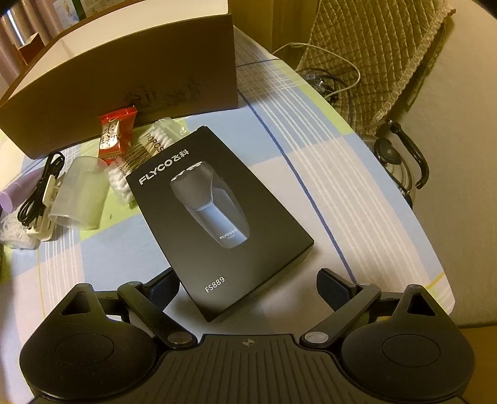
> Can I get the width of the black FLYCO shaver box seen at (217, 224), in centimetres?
7.3 cm
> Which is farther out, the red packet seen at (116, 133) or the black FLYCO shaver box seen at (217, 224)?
The red packet
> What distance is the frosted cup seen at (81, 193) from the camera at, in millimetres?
188 mm
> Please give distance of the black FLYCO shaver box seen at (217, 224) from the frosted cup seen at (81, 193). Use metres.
0.162 m
